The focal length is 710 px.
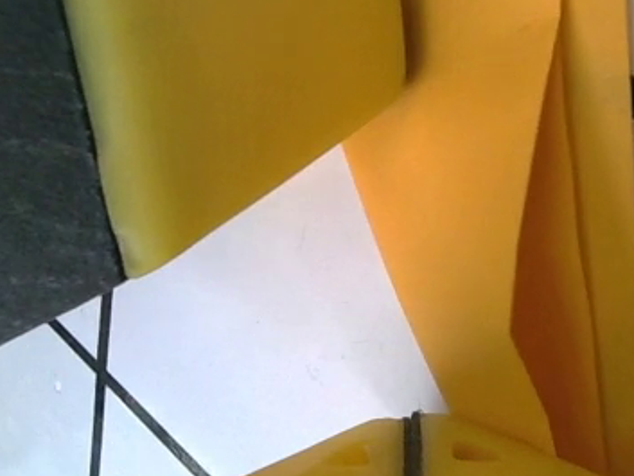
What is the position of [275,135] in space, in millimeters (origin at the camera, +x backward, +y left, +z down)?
(-72, 4, -10)

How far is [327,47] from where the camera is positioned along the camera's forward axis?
0.07 metres

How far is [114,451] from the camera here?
0.566 feet

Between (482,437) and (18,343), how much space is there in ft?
0.49

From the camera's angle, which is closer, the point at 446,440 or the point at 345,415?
the point at 446,440

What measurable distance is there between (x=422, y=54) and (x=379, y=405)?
0.05m

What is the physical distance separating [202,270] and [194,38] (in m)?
0.07

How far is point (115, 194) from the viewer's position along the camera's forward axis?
6.5 cm

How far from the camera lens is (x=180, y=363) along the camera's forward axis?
143 millimetres

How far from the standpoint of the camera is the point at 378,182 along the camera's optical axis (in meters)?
0.09

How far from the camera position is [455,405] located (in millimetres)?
92

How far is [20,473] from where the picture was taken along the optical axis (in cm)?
21.9

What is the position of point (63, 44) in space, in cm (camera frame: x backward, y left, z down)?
(-6.0, 2.1, -1.6)

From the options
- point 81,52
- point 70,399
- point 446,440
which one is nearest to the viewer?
point 81,52

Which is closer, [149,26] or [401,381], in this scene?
[149,26]

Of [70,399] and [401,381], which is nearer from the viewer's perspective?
[401,381]

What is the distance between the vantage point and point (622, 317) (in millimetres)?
74

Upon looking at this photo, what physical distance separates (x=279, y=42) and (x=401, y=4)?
0.02 metres

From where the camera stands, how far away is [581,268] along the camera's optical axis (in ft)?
0.25

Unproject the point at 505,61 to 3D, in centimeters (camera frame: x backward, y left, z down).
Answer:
(-7.5, -2.1, -1.9)

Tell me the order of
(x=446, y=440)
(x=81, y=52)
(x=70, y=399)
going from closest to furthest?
(x=81, y=52)
(x=446, y=440)
(x=70, y=399)
